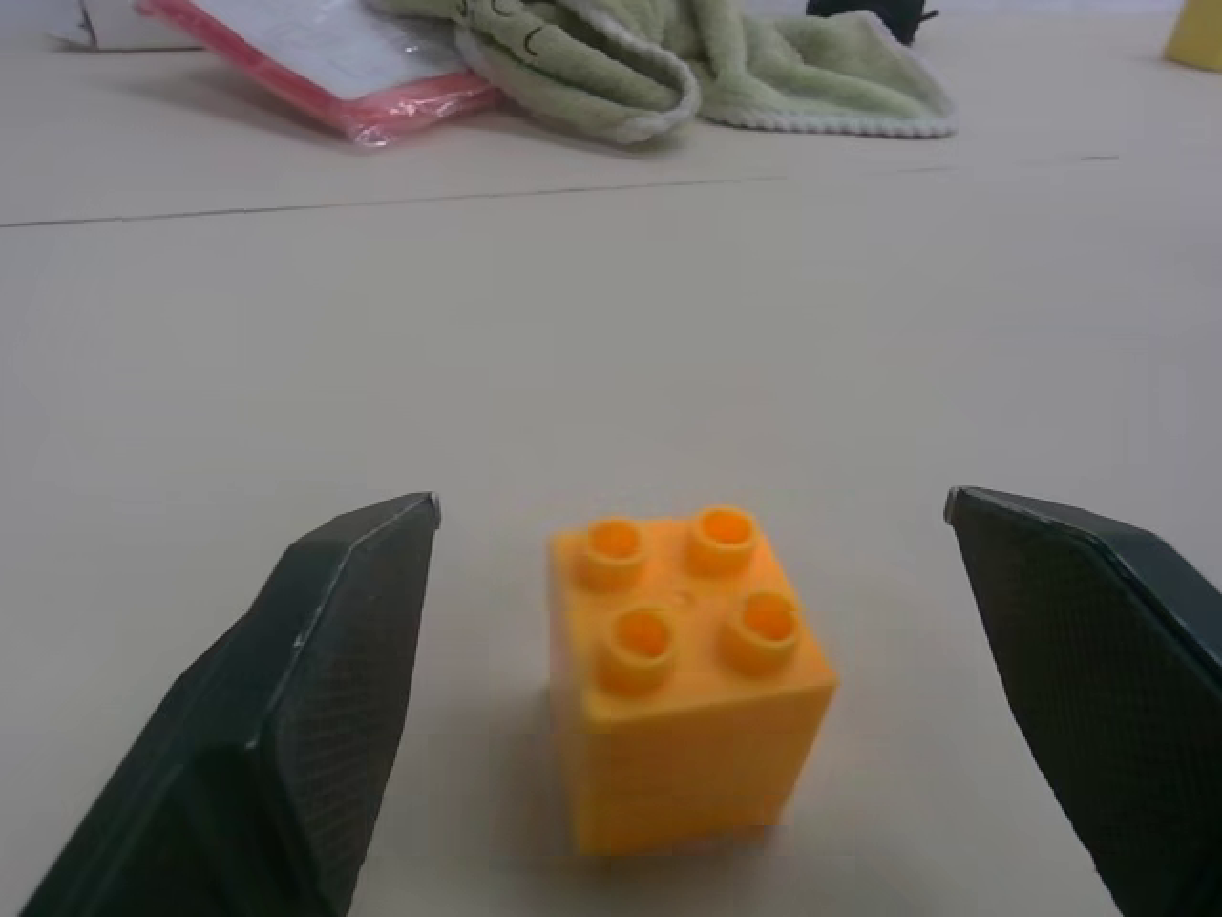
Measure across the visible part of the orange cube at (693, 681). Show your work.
True span: about 4.5 cm
Endpoints: (676, 520), (710, 840)
Apparent span = sqrt((710 - 676)^2 + (840 - 520)^2) = 322 px
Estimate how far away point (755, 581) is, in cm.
9.6
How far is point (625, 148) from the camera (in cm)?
34.4
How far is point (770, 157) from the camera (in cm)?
35.3
